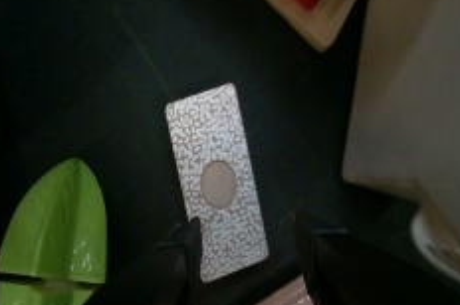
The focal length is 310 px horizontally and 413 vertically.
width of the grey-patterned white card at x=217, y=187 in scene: 0.034 meters
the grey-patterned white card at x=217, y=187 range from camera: 0.154 meters
